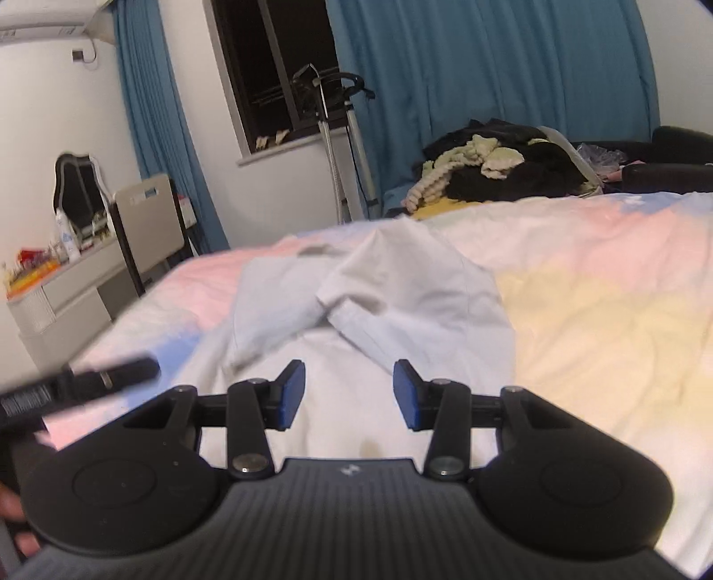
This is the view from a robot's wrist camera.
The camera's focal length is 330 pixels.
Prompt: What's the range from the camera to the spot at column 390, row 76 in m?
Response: 1.30 m

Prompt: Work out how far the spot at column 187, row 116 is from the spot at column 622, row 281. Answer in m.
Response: 2.12 m

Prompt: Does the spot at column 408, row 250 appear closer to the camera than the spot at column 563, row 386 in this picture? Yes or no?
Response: no

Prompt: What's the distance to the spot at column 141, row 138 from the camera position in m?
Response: 1.60 m

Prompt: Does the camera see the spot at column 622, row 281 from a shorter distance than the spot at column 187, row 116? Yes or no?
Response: yes

